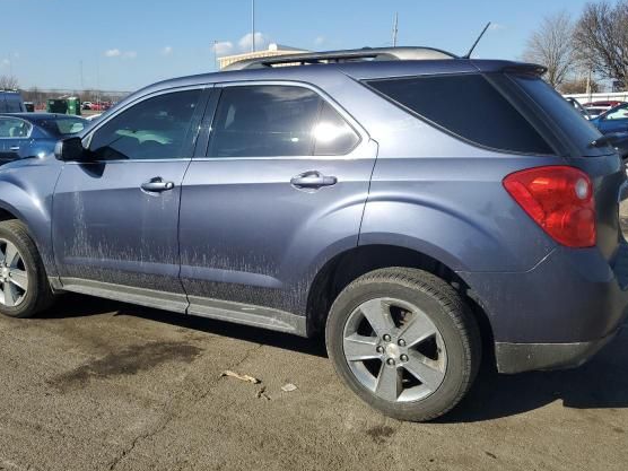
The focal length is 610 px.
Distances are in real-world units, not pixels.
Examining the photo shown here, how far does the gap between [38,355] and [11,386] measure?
469 mm

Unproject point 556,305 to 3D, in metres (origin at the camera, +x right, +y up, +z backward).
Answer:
(1.09, -0.32, -2.80)

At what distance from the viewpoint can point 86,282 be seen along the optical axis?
426 cm

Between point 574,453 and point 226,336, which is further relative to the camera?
point 226,336

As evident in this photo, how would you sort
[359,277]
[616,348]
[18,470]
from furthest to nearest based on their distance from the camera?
[616,348]
[359,277]
[18,470]

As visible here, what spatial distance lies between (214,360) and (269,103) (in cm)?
167

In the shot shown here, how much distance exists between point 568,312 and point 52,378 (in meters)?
2.88

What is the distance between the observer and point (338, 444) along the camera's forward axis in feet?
9.76

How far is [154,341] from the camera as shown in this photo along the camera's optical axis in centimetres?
425

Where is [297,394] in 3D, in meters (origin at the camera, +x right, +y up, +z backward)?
(-0.09, -0.90, -3.49)

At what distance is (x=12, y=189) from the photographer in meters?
4.48

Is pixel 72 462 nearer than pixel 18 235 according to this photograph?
Yes

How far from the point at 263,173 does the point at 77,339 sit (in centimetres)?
195

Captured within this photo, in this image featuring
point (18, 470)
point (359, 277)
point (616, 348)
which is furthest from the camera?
point (616, 348)

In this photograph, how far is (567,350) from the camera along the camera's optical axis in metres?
2.86

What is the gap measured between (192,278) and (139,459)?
3.89 feet

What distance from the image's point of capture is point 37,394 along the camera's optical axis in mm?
3434

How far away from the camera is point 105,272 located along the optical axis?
411cm

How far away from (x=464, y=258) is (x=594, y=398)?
130cm

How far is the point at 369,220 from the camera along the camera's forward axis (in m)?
3.07

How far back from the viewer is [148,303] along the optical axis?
400 cm

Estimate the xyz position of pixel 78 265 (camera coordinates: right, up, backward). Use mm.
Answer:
(-1630, -211, -4211)
